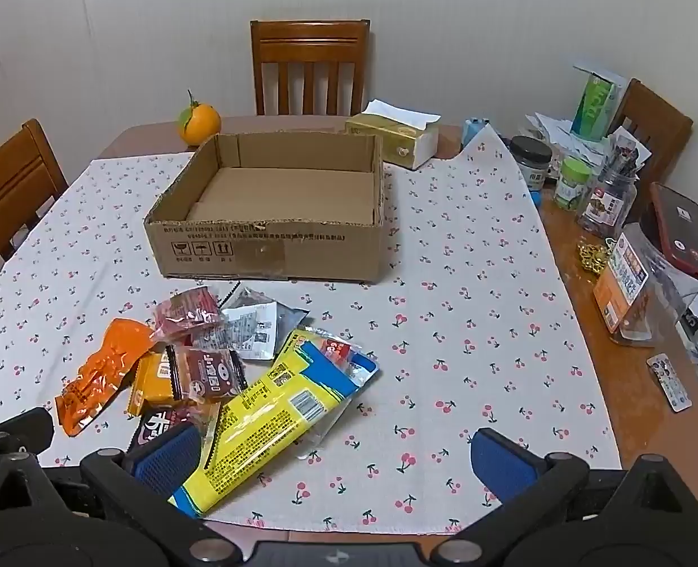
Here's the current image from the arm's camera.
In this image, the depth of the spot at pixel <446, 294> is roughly 18.1 inches.
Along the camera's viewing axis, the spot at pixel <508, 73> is 51.2 inches out.
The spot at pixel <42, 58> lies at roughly 47.1 inches from the camera.
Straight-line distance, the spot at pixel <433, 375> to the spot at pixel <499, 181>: 14.9 inches.
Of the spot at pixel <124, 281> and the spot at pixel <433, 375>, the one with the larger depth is the spot at pixel <124, 281>.
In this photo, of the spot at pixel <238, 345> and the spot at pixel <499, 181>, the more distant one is the spot at pixel <499, 181>.
